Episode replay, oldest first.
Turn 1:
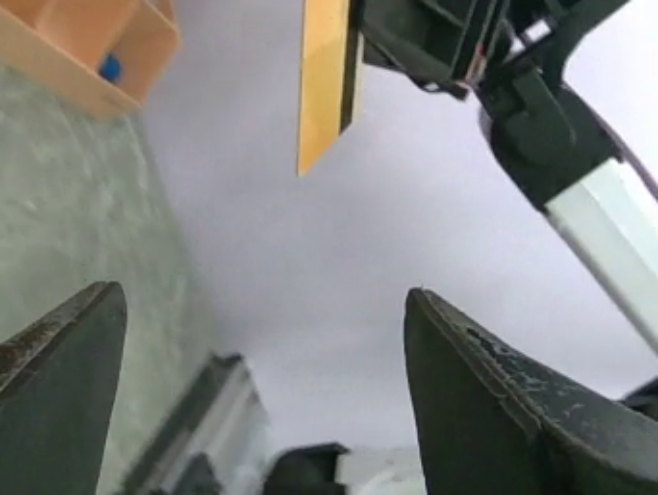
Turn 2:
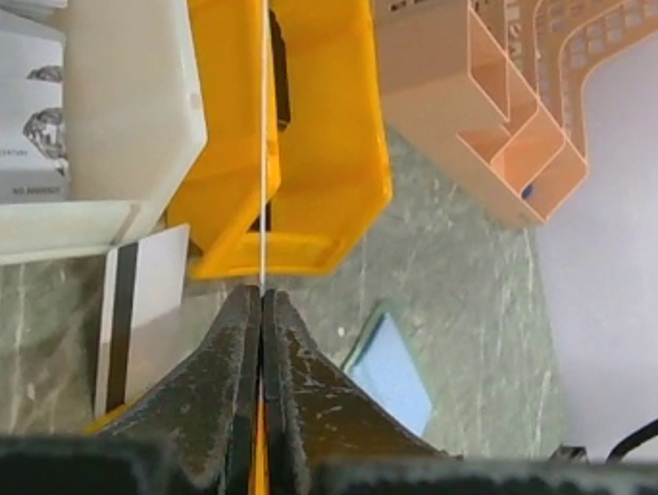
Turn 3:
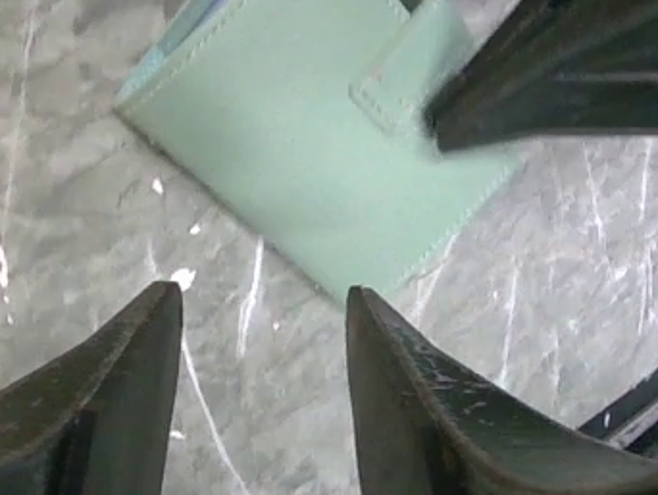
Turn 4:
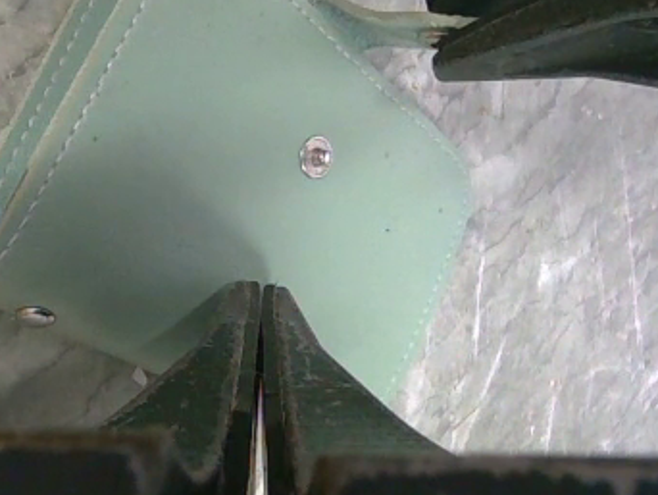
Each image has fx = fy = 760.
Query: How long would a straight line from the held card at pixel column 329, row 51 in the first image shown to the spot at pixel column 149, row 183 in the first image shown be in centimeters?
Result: A string stretched from the held card at pixel column 329, row 51 in the first image shown to the spot at pixel column 149, row 183 in the first image shown would measure 51.2 centimetres.
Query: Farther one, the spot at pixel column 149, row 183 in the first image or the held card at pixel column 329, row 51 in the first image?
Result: Comparing the spot at pixel column 149, row 183 in the first image with the held card at pixel column 329, row 51 in the first image, the object at greater depth is the spot at pixel column 149, row 183 in the first image.
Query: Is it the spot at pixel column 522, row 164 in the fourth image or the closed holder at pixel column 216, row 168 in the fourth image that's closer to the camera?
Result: Between the spot at pixel column 522, row 164 in the fourth image and the closed holder at pixel column 216, row 168 in the fourth image, the lens is nearest to the closed holder at pixel column 216, row 168 in the fourth image.
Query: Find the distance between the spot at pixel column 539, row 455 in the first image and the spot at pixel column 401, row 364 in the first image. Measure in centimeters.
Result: Measured in 3D, the distance from the spot at pixel column 539, row 455 in the first image to the spot at pixel column 401, row 364 in the first image is 77.9 centimetres.
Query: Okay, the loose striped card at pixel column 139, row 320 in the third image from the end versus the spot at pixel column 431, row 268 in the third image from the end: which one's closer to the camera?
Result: The nearer to the camera, of the loose striped card at pixel column 139, row 320 in the third image from the end and the spot at pixel column 431, row 268 in the third image from the end, is the loose striped card at pixel column 139, row 320 in the third image from the end.
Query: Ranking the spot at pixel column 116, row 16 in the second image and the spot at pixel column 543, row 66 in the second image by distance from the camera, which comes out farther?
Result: In terms of distance to the camera, between the spot at pixel column 116, row 16 in the second image and the spot at pixel column 543, row 66 in the second image the larger belongs to the spot at pixel column 543, row 66 in the second image.
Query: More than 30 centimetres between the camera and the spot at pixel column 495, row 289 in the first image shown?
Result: Yes.
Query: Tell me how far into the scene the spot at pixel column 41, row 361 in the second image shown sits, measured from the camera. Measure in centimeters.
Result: The spot at pixel column 41, row 361 in the second image shown sits 31.8 centimetres from the camera.
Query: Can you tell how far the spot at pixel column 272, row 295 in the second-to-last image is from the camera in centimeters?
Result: Measured from the camera, the spot at pixel column 272, row 295 in the second-to-last image is 24.2 centimetres away.
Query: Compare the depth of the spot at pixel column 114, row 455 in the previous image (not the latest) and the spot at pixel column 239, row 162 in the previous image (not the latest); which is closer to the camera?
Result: Between the spot at pixel column 114, row 455 in the previous image (not the latest) and the spot at pixel column 239, row 162 in the previous image (not the latest), the lens is nearest to the spot at pixel column 114, row 455 in the previous image (not the latest).
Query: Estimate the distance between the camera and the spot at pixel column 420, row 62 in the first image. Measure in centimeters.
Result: In camera coordinates, the spot at pixel column 420, row 62 in the first image has a depth of 32.3 centimetres.
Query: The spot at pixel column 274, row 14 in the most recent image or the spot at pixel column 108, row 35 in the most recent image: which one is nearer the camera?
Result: Of the spot at pixel column 274, row 14 in the most recent image and the spot at pixel column 108, row 35 in the most recent image, the camera is closer to the spot at pixel column 108, row 35 in the most recent image.
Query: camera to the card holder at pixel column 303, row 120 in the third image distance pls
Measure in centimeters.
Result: The estimated depth of the card holder at pixel column 303, row 120 in the third image from the camera is 20.8 centimetres.
